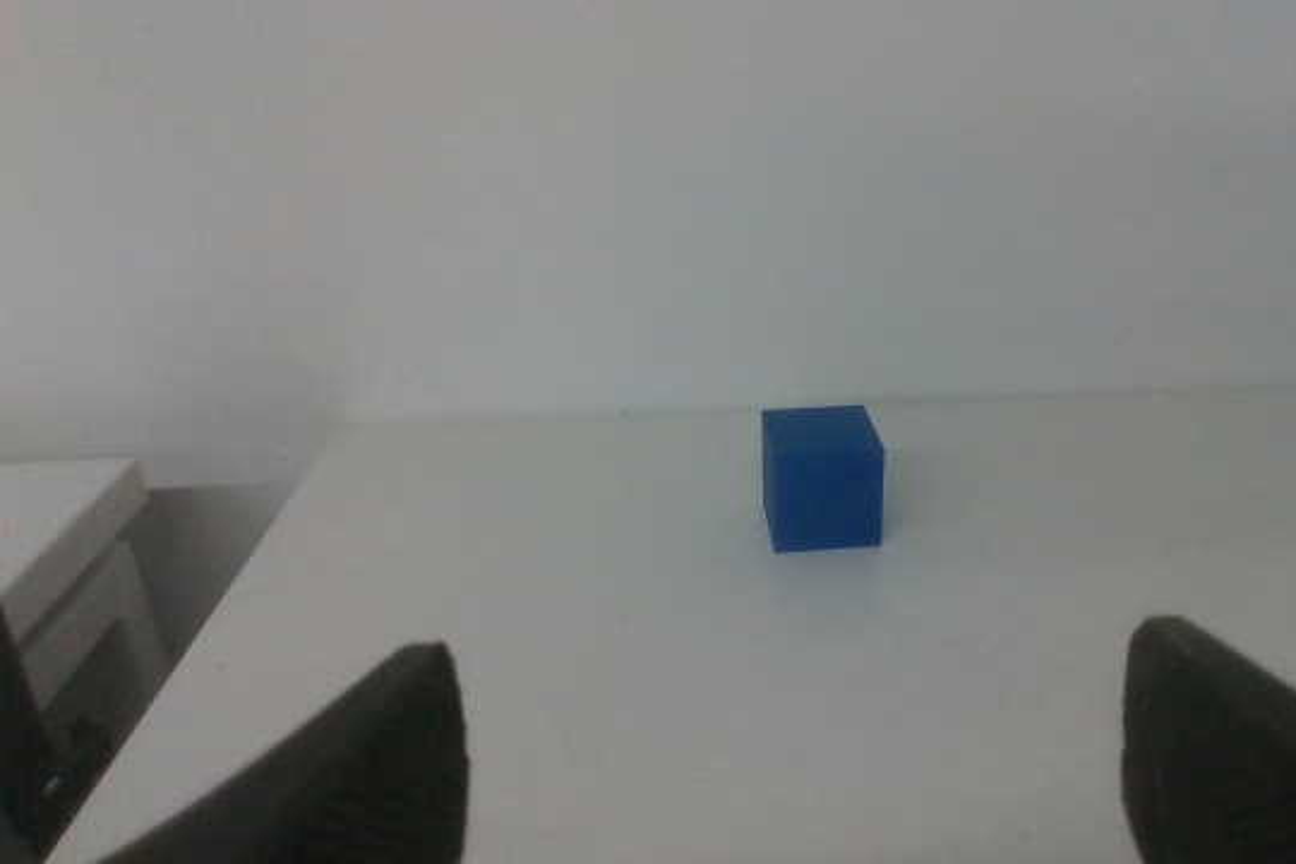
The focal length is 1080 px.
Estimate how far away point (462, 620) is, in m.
0.47
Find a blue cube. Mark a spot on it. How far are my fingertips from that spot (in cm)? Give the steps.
Where the fingertips would meet: pixel (814, 698), depth ≈ 11.9 cm
Blue cube: pixel (824, 452), depth ≈ 48.2 cm
Forward = object depth - fingertip depth = 48.2 - 11.9 = 36.3 cm
Right of the fingertips ≈ 1.6 cm
Down from the fingertips ≈ -2.2 cm
Straight-line distance = √(forward² + right² + down²) = √(36.3² + 1.6² + (-2.2)²) = 36.4 cm
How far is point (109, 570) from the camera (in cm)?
59.0
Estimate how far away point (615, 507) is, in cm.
55.3
